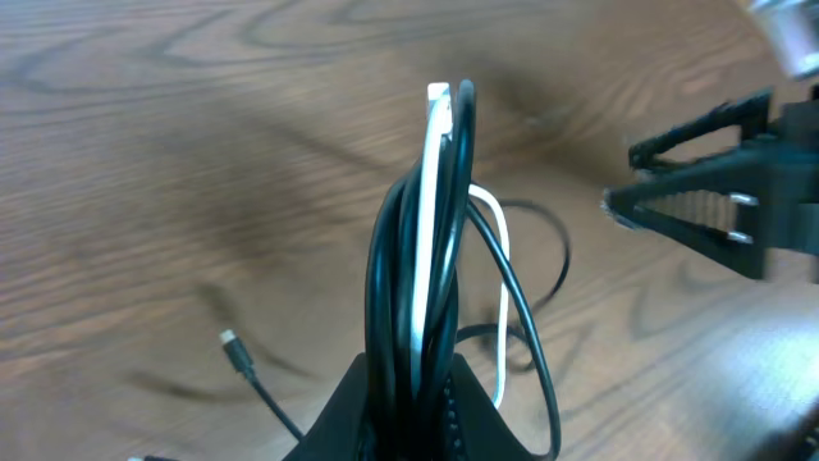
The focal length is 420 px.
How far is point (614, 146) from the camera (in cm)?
51.3
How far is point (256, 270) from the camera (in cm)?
35.4
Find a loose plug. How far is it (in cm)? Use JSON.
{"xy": [230, 346], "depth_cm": 32.8}
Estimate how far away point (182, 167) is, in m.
0.370
